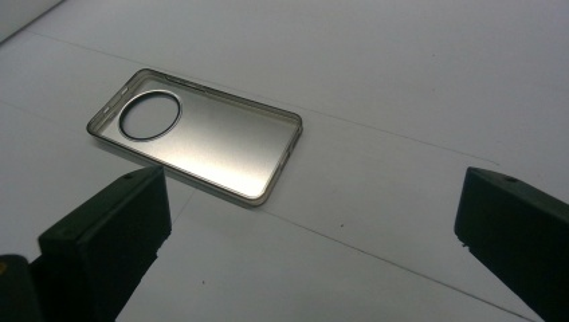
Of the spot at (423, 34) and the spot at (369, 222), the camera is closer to the spot at (369, 222).
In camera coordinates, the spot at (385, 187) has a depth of 20.0 cm.
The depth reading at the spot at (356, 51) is 27.2 cm.
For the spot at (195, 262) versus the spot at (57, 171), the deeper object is the spot at (57, 171).
